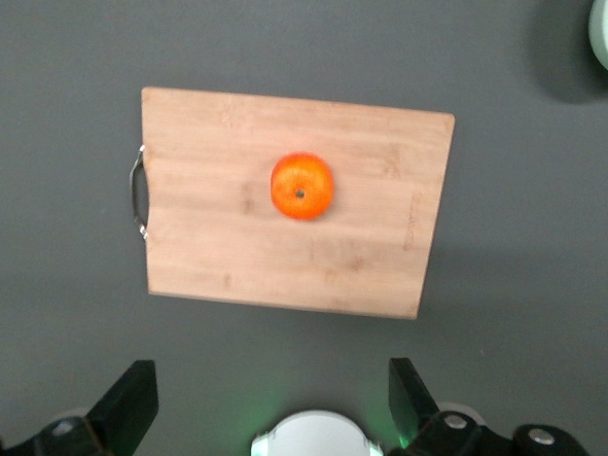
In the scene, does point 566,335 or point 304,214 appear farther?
point 566,335

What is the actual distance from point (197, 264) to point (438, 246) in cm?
28.8

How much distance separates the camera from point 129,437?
125 mm

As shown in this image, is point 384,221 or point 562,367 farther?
point 562,367

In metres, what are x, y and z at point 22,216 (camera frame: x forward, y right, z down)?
(0.473, -0.340, -0.014)

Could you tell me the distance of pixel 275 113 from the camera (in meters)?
0.42

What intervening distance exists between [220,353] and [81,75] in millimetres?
366

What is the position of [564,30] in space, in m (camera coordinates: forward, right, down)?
(0.403, 0.261, -0.198)

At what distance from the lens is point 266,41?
413mm

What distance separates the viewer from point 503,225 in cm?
46.1

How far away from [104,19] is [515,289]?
55.3 cm

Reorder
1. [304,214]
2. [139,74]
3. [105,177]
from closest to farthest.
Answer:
[304,214], [139,74], [105,177]

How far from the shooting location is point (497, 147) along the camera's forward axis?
1.434ft

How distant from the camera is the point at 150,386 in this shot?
0.473 feet

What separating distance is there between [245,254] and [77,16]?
0.31 metres

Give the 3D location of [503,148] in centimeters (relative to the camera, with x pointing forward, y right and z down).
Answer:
(43.7, 21.8, -8.6)

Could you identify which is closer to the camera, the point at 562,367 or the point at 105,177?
the point at 105,177

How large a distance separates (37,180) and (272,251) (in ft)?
0.94

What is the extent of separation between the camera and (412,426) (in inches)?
4.71

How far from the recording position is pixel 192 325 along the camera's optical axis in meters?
0.51

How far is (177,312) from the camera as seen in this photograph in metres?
0.50

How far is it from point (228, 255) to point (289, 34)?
0.822 ft

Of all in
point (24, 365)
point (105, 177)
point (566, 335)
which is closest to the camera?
point (105, 177)
